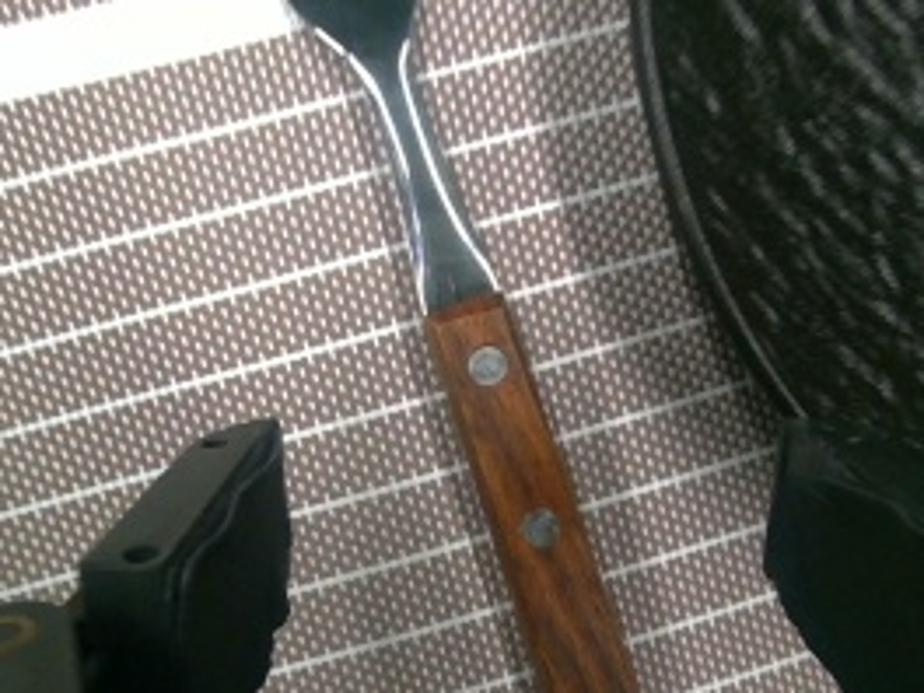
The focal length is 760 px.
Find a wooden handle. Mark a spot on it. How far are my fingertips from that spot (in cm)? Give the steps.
Where the fingertips would meet: at (520, 464), depth: about 11.2 cm
Wooden handle: at (568, 617), depth: about 12.8 cm
Ahead = object depth - fingertip depth = 12.8 - 11.2 = 1.6 cm
Right of the fingertips: about 0.9 cm
Down from the fingertips: about 2.7 cm
Distance = sqrt(ahead^2 + right^2 + down^2) = sqrt(1.6^2 + 0.9^2 + 2.7^2) = 3.3 cm
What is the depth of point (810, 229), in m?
0.116
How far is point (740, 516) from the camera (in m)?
0.139
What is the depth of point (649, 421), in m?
0.135
